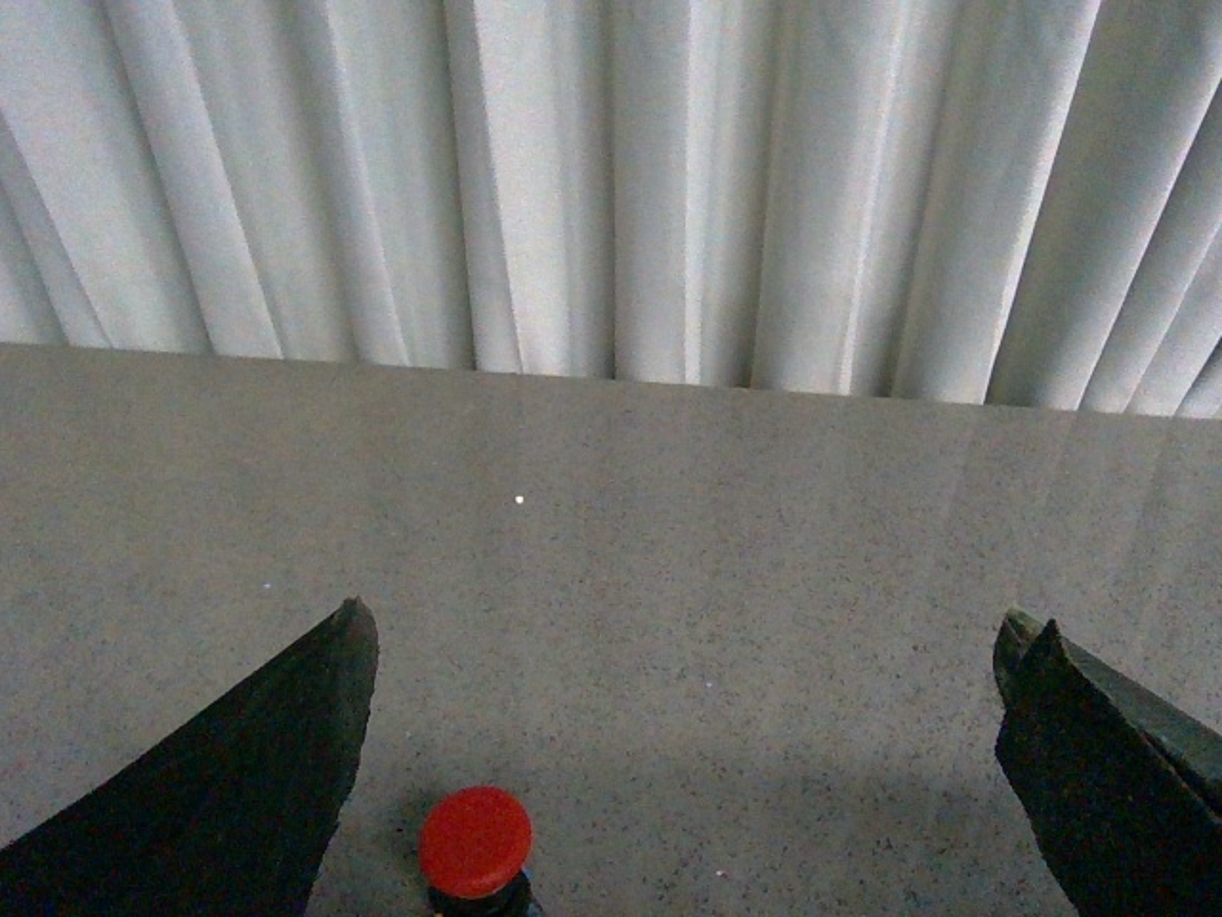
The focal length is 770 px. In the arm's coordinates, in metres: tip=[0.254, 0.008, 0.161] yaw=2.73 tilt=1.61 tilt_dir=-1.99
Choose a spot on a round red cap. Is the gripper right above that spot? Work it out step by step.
Round red cap: pixel (478, 841)
Going straight down, the gripper lands: below the picture
Offset right in the picture ≈ -0.049 m
Offset up in the picture ≈ 0.085 m
Picture right, in the arm's axes = (cos(yaw), sin(yaw)) = (cos(2.73), sin(2.73)) = (-0.916, 0.400)
Picture up, in the arm's axes = (-sin(yaw), cos(yaw)) = (-0.400, -0.916)
Move = offset right * picture right + offset up * picture up = -0.049 * (-0.916, 0.400) + 0.085 * (-0.400, -0.916) = (0.011, -0.097) m
Target = tip + move = (0.254, 0.008) + (0.011, -0.097) = (0.265, -0.089) m
Distance to move = sqrt(0.011^2 + (-0.097)^2) = 0.098 m
Lined up (within 0.02 m)? 0.098 >= 0.02, so no
